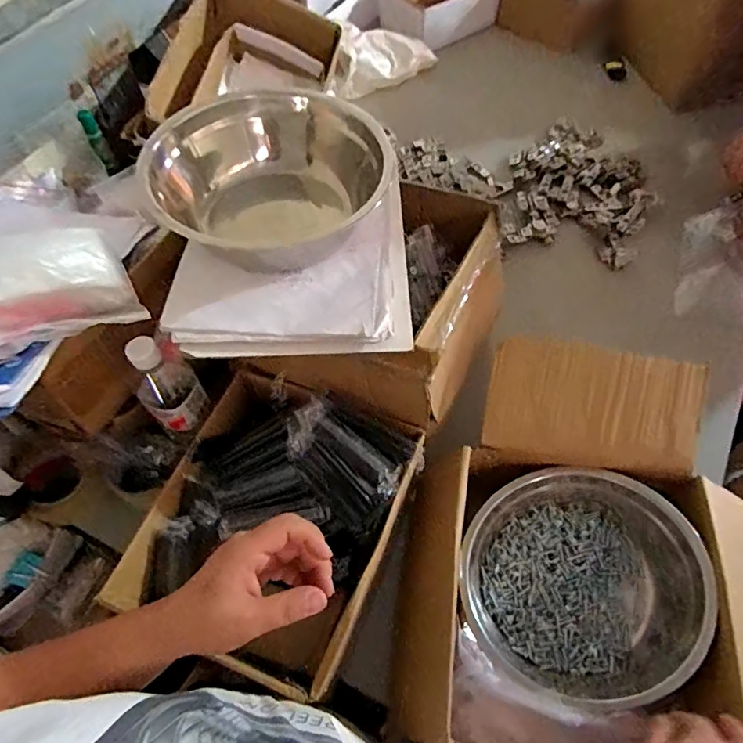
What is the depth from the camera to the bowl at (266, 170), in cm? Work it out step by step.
Opposite edges: (136, 173), (397, 173)
Actual size across the view ≈ 27.8 cm
Size in pixels = 397 − 136 = 261 px
Focal length ≈ 500 px
Depth = focal length × actual size / size in pixels = 500 × 27.8 / 261 = 53.3 cm
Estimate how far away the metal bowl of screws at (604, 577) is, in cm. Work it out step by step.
Opposite edges: (458, 591), (717, 591)
Actual size across the view ≈ 29.9 cm
Size in pixels = 717 − 458 = 259 px
Depth = focal length × actual size / size in pixels = 500 × 29.9 / 259 = 57.7 cm
